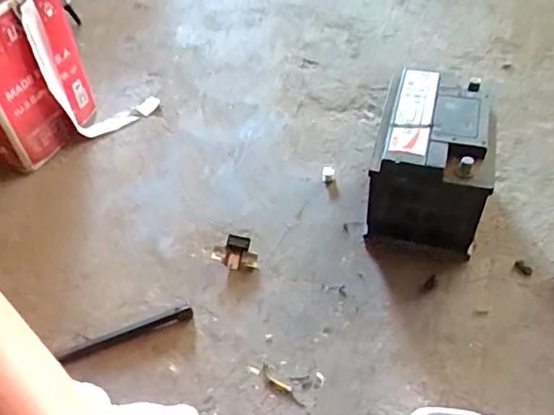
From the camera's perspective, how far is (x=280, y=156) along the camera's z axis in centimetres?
104.2

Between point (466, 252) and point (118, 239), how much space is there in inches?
22.22

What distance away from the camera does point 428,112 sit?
2.618 feet

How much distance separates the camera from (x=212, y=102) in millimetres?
1176

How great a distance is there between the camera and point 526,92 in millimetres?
1078

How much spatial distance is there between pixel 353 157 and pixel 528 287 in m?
0.384

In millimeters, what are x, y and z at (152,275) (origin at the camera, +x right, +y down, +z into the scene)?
(-202, 109, 886)

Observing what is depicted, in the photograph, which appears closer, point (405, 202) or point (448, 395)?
point (448, 395)

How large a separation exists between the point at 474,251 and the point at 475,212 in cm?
11.1

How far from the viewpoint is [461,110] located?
0.796 meters

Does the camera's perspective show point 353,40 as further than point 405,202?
Yes

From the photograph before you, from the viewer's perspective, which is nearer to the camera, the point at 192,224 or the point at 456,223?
the point at 456,223

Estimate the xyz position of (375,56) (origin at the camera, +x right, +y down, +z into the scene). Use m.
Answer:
(0.207, -0.317, 1.150)

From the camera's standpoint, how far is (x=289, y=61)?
1239 mm

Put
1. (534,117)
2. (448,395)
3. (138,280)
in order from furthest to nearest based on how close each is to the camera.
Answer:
(534,117) > (138,280) > (448,395)

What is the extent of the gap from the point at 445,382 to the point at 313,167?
1.472 feet

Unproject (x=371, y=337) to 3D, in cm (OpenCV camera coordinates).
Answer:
(13.6, 18.7, 78.8)

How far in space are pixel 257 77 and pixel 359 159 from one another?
0.362 meters

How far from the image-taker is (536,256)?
32.86 inches

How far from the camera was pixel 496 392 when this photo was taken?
0.694 meters

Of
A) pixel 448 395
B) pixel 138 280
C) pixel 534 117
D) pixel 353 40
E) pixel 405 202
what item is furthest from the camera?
pixel 353 40

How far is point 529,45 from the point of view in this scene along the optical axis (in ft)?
3.796

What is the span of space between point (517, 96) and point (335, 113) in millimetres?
359
